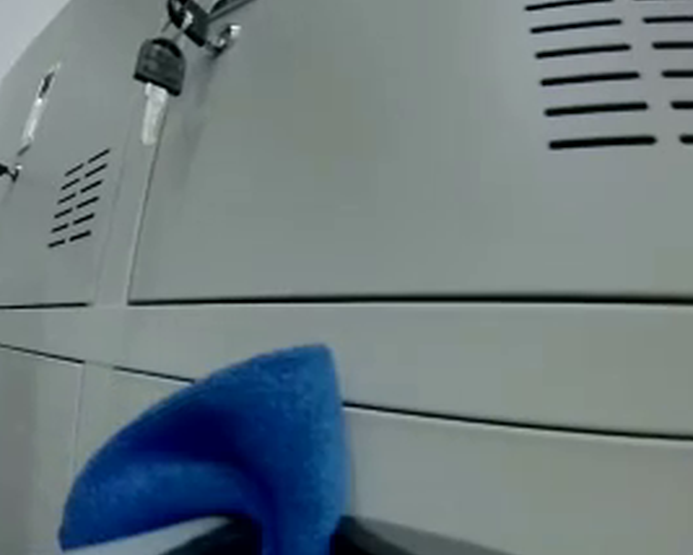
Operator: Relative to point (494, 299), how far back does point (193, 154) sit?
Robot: Approximately 7.4 cm.
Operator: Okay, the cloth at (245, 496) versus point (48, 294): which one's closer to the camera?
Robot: The cloth at (245, 496).
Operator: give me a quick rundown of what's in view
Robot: A bank of grey metal lockers fills most of the frame, seen at a tilt, with vent slots and keys hanging near the top left. A folded blue cloth is at the bottom, in front of the lockers, with dark gripper parts just visible beneath it.
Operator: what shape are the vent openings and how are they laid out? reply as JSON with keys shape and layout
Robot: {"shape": "thin horizontal slots", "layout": "stacked rows in side-by-side columns"}
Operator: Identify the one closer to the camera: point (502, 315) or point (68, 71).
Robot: Point (502, 315).
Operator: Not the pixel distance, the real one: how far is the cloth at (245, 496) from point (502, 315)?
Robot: Approximately 8.7 cm.
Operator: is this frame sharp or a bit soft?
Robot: It's a bit soft, with fine detail smeared.
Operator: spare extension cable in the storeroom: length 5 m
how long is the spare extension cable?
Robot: The spare extension cable is 5 m long.
